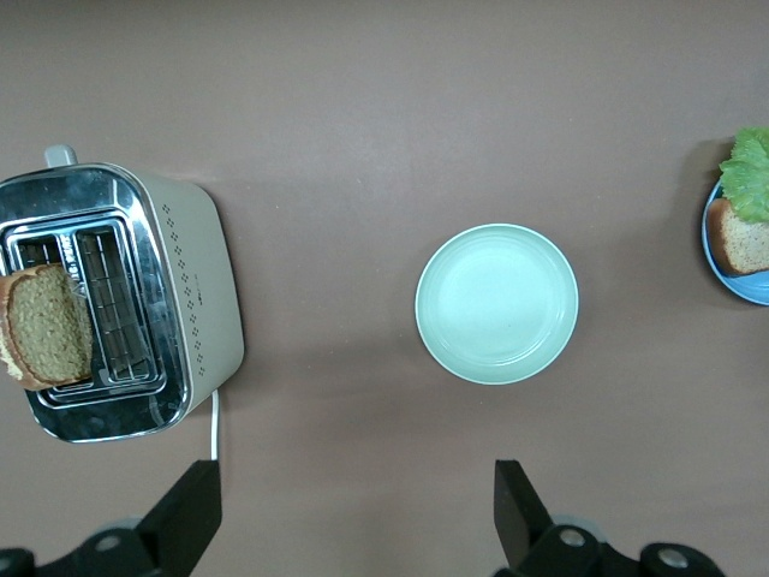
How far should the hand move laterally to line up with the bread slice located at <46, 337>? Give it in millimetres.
Around 282 millimetres to the left.

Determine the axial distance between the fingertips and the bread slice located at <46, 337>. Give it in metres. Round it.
0.23 metres in the pointing direction.

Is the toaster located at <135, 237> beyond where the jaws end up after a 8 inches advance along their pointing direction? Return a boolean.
True

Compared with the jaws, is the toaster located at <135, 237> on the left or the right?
Going by the photo, left.

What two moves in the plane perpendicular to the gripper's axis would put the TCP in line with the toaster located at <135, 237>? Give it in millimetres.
You'd move 210 millimetres to the left and 90 millimetres up.

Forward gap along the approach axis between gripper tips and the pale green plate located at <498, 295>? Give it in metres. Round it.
0.42 metres ahead.

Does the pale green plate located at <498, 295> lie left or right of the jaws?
Hmm, right.

